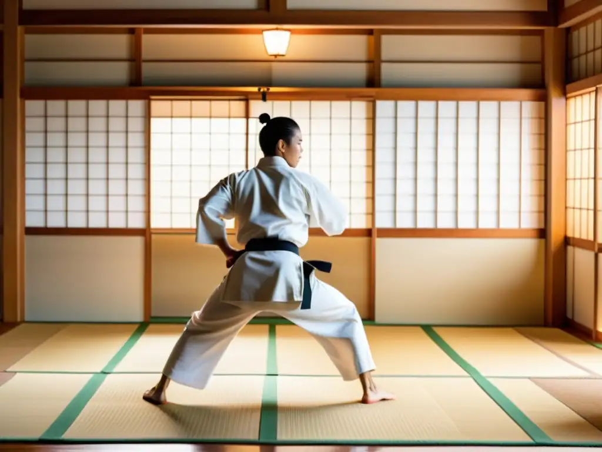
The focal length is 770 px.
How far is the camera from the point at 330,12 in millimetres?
5742

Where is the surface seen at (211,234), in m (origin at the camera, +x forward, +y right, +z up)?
(3.60, -0.42, -0.04)

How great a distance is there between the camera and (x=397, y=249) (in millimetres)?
6090

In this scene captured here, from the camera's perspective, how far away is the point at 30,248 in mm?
6125

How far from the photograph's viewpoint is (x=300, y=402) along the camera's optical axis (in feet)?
12.6

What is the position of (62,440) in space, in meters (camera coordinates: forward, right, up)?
(3.22, -0.99, -0.89)

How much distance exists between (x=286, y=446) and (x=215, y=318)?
0.70 m

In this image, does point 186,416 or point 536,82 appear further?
point 536,82

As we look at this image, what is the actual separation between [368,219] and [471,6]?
70.8 inches

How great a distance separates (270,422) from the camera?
349cm

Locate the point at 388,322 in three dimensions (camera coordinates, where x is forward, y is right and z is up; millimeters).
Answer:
(6082, 692, -757)

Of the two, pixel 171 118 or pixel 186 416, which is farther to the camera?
pixel 171 118

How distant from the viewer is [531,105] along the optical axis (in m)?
6.09

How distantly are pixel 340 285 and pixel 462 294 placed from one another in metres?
0.96

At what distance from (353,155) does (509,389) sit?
260 cm

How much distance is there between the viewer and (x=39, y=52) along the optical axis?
6.11m

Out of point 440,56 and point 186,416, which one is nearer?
point 186,416

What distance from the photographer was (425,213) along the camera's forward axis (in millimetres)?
6105

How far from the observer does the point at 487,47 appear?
6117 millimetres

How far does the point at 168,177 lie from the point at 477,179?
2451 millimetres

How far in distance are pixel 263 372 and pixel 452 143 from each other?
8.64 feet
